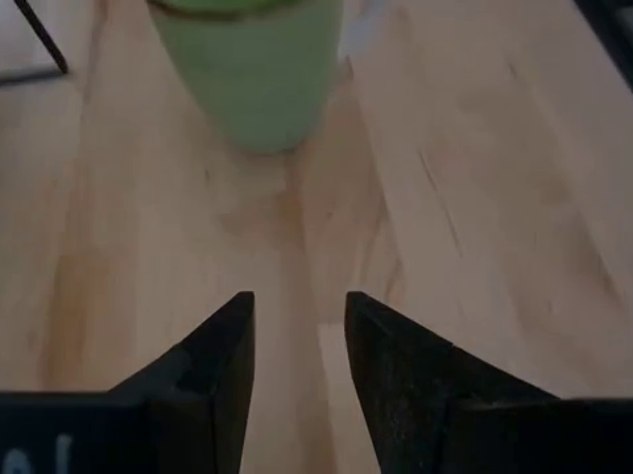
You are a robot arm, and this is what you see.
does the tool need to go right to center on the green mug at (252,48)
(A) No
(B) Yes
A
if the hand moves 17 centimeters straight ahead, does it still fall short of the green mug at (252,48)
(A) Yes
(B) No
B
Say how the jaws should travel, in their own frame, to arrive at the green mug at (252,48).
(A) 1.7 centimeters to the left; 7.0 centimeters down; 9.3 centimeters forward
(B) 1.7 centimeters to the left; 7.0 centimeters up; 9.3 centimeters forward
B
